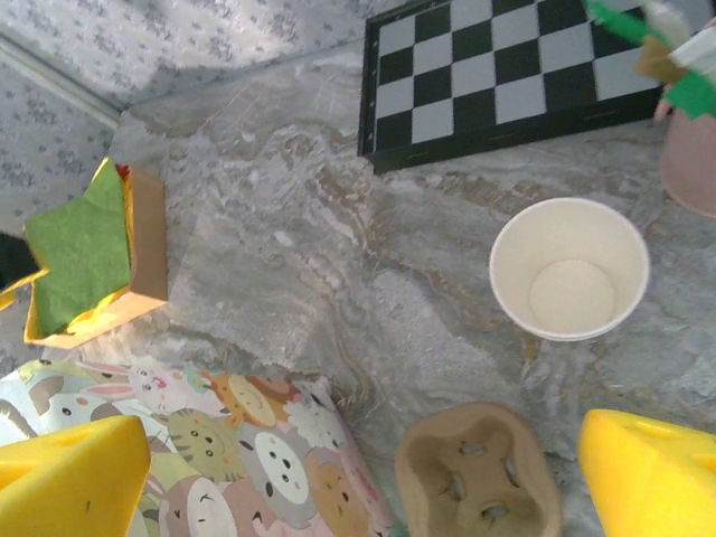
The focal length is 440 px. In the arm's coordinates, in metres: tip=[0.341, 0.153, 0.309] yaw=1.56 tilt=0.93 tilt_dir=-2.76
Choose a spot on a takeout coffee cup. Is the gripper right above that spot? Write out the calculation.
Takeout coffee cup: pixel (570, 269)
Going straight down, the gripper lands at: (532, 440)
Offset right in the image ≈ 0.045 m
Offset up in the image ≈ 0.124 m
Image right, in the arm's axes = (cos(yaw), sin(yaw)) = (cos(1.56), sin(1.56)) = (0.011, 1.000)
Image up, in the arm's axes = (-sin(yaw), cos(yaw)) = (-1.000, 0.011)
Move = offset right × image right + offset up × image up = 0.045 × (0.011, 1.000) + 0.124 × (-1.000, 0.011) = (-0.124, 0.046) m
Goal = tip + move = (0.341, 0.153) + (-0.124, 0.046) = (0.217, 0.199) m
Distance to move = √((-0.124)² + 0.046²) = 0.132 m
Lined up (within 0.02 m)? 0.132 ≥ 0.02, so no
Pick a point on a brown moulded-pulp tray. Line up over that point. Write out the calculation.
Brown moulded-pulp tray: pixel (479, 476)
Going straight down, the gripper lands at: (532, 440)
Offset right in the image ≈ -0.050 m
Offset up in the image ≈ -0.024 m
Image right, in the arm's axes = (cos(yaw), sin(yaw)) = (cos(1.56), sin(1.56)) = (0.011, 1.000)
Image up, in the arm's axes = (-sin(yaw), cos(yaw)) = (-1.000, 0.011)
Move = offset right × image right + offset up × image up = -0.050 × (0.011, 1.000) + (-0.024) × (-1.000, 0.011) = (0.023, -0.050) m
Goal = tip + move = (0.341, 0.153) + (0.023, -0.050) = (0.364, 0.103) m
Distance to move = √(0.023² + (-0.050)²) = 0.055 m
Lined up to begin with (within 0.02 m)? 0.055 ≥ 0.02, so no
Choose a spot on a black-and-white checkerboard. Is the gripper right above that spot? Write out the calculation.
Black-and-white checkerboard: pixel (503, 73)
Going straight down, the gripper lands at: (532, 440)
Offset right in the image ≈ 0.027 m (measured parallel to the ground, though from here the point appears left of the landing spot)
Offset up in the image ≈ 0.309 m
Image right, in the arm's axes = (cos(yaw), sin(yaw)) = (cos(1.56), sin(1.56)) = (0.011, 1.000)
Image up, in the arm's axes = (-sin(yaw), cos(yaw)) = (-1.000, 0.011)
Move = offset right × image right + offset up × image up = 0.027 × (0.011, 1.000) + 0.309 × (-1.000, 0.011) = (-0.309, 0.030) m
Goal = tip + move = (0.341, 0.153) + (-0.309, 0.030) = (0.032, 0.183) m
Distance to move = √((-0.309)² + 0.030²) = 0.310 m
Lined up (within 0.02 m)? 0.310 ≥ 0.02, so no
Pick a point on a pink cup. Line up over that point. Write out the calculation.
Pink cup: pixel (694, 157)
Going straight down, the gripper lands at: (532, 440)
Offset right in the image ≈ 0.131 m
Offset up in the image ≈ 0.167 m
Image right, in the arm's axes = (cos(yaw), sin(yaw)) = (cos(1.56), sin(1.56)) = (0.011, 1.000)
Image up, in the arm's axes = (-sin(yaw), cos(yaw)) = (-1.000, 0.011)
Move = offset right × image right + offset up × image up = 0.131 × (0.011, 1.000) + 0.167 × (-1.000, 0.011) = (-0.166, 0.133) m
Goal = tip + move = (0.341, 0.153) + (-0.166, 0.133) = (0.175, 0.286) m
Distance to move = √((-0.166)² + 0.133²) = 0.213 m
Lined up to begin with (within 0.02 m)? 0.213 ≥ 0.02, so no
